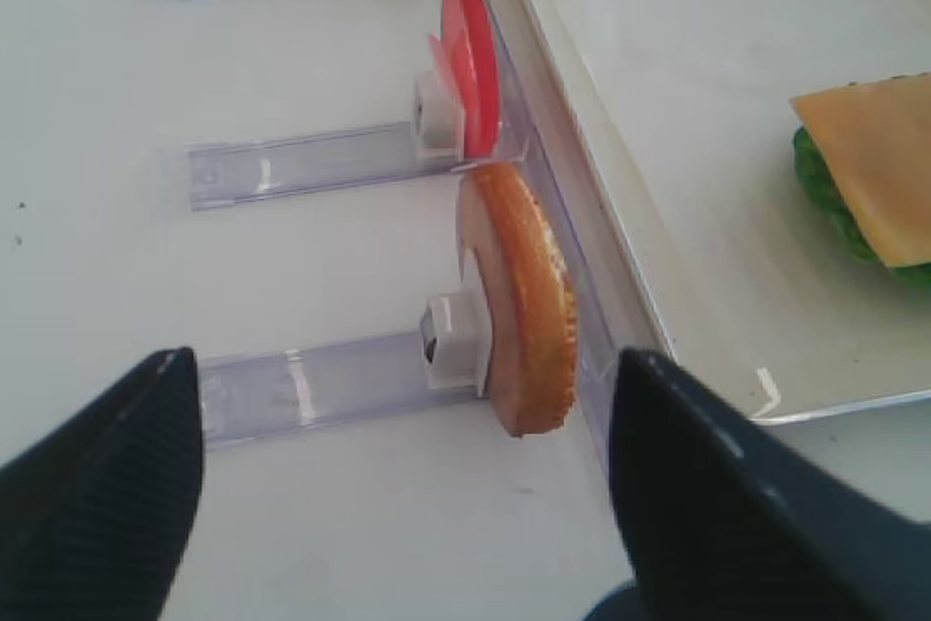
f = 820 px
Which way do you tap the cheese slice near (870, 129), right or left in this view, to open the gap between it and the outer slice near (503, 227)?
1. left
2. right
=> 2. right
If only the right half of the picture were kept, would the cheese slice near (870, 129) be cropped out?
1. yes
2. no
=> 2. no
